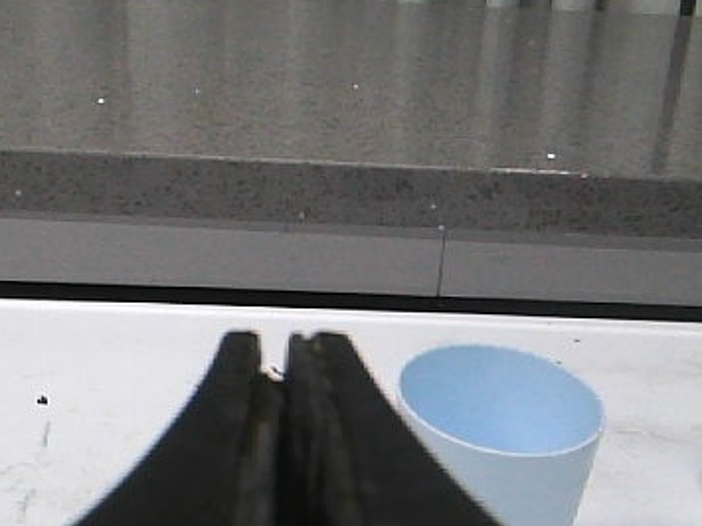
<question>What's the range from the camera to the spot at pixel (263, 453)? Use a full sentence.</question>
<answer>The z-distance from the camera to the spot at pixel (263, 453) is 3.8 in.</answer>
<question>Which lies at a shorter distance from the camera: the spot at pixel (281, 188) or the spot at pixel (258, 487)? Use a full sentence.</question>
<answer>Checking the spot at pixel (281, 188) against the spot at pixel (258, 487), the one with less depth is the spot at pixel (258, 487).</answer>
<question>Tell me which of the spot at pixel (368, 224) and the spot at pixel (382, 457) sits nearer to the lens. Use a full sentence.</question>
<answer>In the comparison between the spot at pixel (368, 224) and the spot at pixel (382, 457), the closer to the camera is the spot at pixel (382, 457).</answer>
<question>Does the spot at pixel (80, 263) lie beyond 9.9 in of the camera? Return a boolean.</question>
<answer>true</answer>
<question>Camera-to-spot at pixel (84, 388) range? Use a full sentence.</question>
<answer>The z-distance from the camera to the spot at pixel (84, 388) is 19.8 in.</answer>
